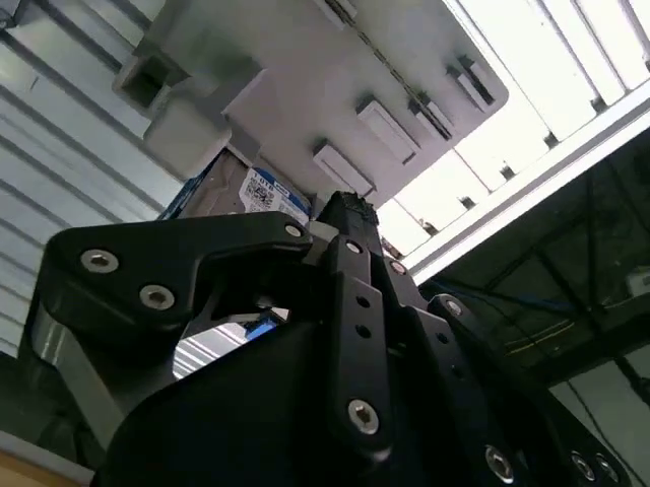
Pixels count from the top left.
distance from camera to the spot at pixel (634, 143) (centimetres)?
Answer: Depth: 115.8 cm.
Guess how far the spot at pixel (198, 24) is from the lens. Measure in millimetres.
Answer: About 276 mm.
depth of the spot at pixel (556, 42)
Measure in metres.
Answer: Estimated at 0.282 m.
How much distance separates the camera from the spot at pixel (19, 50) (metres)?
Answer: Roughly 0.294 m.
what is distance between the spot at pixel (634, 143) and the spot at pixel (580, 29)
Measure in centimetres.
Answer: About 114.9 cm, straight-line.
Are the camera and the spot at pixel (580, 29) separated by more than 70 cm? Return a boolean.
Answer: false
